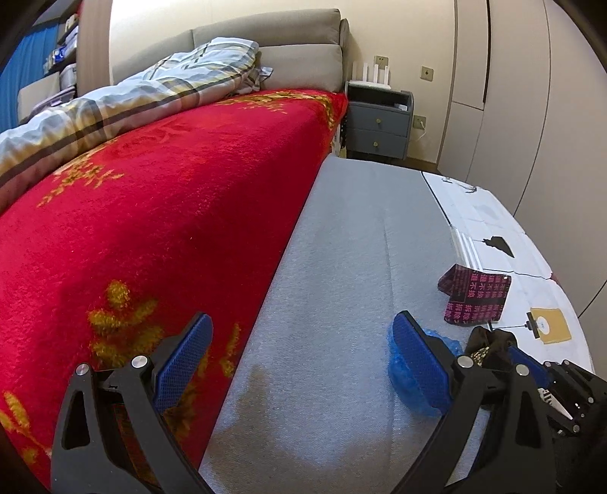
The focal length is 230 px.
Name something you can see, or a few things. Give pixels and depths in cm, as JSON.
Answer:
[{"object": "blue bag", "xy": [402, 379], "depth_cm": 13.7}, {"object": "red floral blanket", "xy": [152, 213], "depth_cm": 11.8}, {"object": "cloth", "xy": [489, 342], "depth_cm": 14.3}, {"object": "grey mat", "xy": [353, 247], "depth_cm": 26.9}, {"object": "plaid quilt", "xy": [133, 103], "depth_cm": 32.3}, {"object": "dark nightstand", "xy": [379, 125], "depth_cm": 98.1}]

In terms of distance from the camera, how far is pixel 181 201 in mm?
137

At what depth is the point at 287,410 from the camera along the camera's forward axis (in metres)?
0.13

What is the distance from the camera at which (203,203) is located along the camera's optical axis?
15.0 centimetres

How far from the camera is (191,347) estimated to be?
0.277ft

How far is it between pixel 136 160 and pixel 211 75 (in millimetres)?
641

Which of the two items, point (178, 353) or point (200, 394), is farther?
point (200, 394)

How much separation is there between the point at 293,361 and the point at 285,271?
93 millimetres

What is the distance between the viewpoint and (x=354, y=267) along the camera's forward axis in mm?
244

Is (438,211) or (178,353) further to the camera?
(438,211)

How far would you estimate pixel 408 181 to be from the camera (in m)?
0.44

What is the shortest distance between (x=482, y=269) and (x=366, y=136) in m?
0.97

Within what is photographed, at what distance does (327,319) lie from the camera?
193mm

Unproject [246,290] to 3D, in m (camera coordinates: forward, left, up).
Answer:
(0.187, 0.047, -0.035)

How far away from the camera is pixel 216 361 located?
14.1cm

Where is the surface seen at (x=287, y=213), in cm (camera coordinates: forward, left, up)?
(27.9, 2.0, 4.2)

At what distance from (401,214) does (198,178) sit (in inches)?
11.47

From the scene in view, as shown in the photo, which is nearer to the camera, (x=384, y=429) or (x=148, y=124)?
(x=384, y=429)
